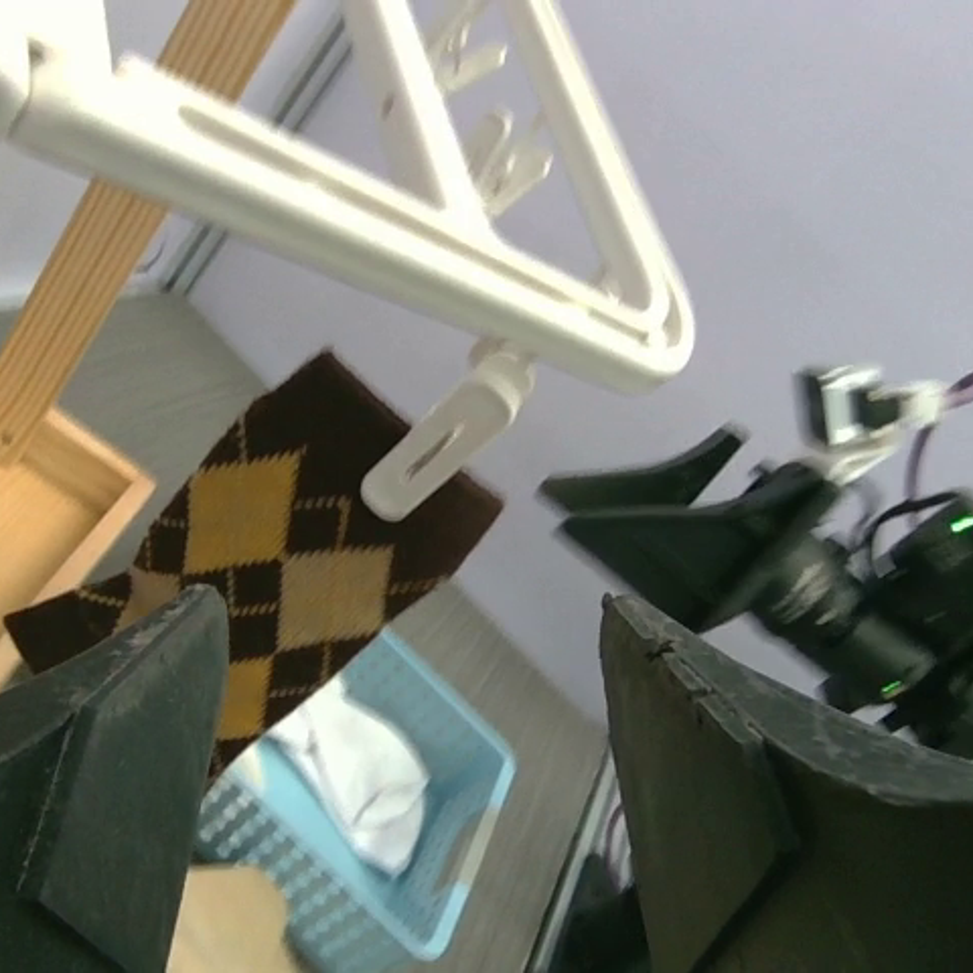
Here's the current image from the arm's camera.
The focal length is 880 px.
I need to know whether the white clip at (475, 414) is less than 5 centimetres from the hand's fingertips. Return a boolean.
false
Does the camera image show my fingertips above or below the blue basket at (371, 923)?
above
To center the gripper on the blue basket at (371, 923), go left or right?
left
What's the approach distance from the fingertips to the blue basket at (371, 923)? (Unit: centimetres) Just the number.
5.2
